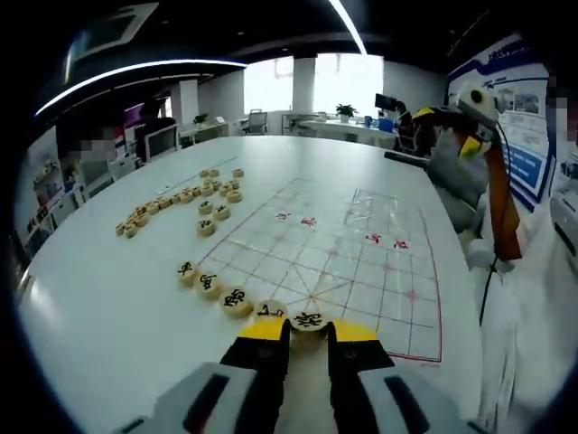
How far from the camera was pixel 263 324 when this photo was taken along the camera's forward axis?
9.9 centimetres

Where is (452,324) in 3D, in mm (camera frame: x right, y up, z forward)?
(140, -84, 121)

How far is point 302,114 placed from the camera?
4386 millimetres

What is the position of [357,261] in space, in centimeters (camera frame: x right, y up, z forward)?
(5.8, -2.9, 19.3)

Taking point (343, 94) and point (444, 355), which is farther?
point (343, 94)

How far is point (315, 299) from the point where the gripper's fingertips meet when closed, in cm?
3.5

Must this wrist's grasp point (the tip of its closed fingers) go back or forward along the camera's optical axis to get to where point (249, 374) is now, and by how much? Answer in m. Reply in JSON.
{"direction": "back", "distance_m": 0.069}

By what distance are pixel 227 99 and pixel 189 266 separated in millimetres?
6637

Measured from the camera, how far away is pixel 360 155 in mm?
581

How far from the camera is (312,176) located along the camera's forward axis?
15.37 inches

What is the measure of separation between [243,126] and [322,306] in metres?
4.894

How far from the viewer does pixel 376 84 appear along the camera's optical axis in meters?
3.295

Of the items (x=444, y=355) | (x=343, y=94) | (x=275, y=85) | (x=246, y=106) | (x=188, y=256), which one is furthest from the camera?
(x=246, y=106)

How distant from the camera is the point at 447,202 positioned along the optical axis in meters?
0.867

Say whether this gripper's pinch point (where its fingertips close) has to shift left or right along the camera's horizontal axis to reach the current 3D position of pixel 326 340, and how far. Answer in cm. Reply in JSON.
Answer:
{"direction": "right", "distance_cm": 2.0}

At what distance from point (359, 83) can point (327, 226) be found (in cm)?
506.0

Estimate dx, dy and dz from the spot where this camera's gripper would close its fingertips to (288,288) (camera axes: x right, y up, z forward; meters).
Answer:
(-0.009, 0.002, 0.041)

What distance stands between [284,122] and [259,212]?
509.0cm

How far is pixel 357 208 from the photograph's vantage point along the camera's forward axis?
0.932 feet

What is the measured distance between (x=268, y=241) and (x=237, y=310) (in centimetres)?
9.9

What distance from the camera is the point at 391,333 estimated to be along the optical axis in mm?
126

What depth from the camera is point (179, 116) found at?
4.162 m

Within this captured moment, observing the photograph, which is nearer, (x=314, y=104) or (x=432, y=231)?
(x=432, y=231)

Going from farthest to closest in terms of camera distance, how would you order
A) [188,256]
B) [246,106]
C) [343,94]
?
[246,106] > [343,94] > [188,256]

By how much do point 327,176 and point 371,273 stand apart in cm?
26.7

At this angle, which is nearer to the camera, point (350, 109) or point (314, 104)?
point (350, 109)

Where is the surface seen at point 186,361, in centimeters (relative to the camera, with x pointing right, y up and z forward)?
(-8.8, -9.7, 10.1)
